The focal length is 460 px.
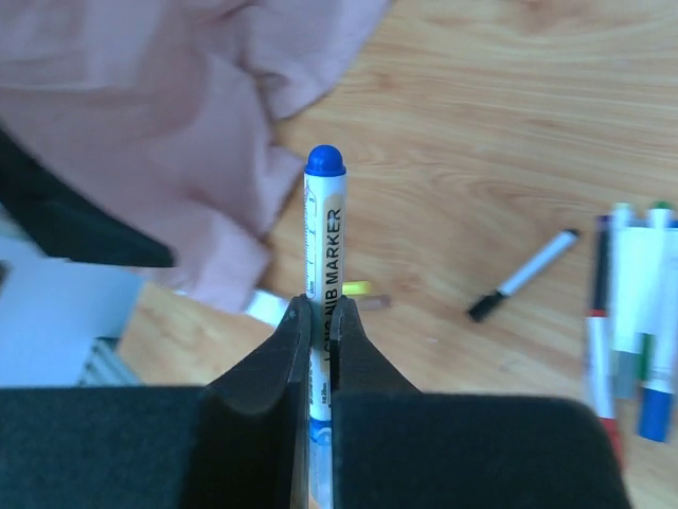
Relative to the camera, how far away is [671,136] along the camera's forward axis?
0.321 m

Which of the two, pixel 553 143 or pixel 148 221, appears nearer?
pixel 553 143

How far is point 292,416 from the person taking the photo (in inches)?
2.61

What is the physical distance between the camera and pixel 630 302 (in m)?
0.300

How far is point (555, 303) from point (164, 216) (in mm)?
394

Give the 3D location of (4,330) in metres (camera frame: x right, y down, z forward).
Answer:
(-0.450, 0.102, 0.614)

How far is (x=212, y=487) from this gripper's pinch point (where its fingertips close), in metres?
0.109

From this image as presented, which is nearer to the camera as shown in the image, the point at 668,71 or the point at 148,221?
the point at 668,71

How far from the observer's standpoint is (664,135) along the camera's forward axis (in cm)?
32.3

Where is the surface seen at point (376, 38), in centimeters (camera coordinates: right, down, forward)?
(4.3, -24.3, 50.9)

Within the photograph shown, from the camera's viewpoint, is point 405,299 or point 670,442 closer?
point 670,442

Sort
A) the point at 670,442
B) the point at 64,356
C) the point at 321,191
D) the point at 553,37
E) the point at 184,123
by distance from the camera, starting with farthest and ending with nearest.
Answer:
1. the point at 64,356
2. the point at 184,123
3. the point at 553,37
4. the point at 670,442
5. the point at 321,191

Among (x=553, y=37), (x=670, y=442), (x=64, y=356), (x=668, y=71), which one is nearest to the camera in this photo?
(x=670, y=442)

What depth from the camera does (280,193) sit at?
52.0 cm

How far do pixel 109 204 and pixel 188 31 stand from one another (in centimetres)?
20.9

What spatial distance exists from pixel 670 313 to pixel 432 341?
173mm

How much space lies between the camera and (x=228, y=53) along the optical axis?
55.8 centimetres

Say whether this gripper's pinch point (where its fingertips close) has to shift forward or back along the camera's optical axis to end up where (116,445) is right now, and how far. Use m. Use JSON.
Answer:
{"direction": "back", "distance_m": 0.118}

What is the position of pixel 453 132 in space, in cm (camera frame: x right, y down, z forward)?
(10.8, -11.5, 42.6)

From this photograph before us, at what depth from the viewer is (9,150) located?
20.6cm

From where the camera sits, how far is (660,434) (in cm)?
28.0

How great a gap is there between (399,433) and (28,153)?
0.805 ft

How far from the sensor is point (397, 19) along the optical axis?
49.7cm

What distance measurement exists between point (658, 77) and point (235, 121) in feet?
1.440

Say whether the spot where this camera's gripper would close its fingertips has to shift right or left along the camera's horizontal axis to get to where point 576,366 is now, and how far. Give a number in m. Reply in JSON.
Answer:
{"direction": "right", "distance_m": 0.176}

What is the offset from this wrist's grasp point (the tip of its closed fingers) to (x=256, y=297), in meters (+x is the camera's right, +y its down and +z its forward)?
(-0.086, 0.028, 0.354)

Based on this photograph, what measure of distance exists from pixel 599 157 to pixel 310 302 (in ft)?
1.024
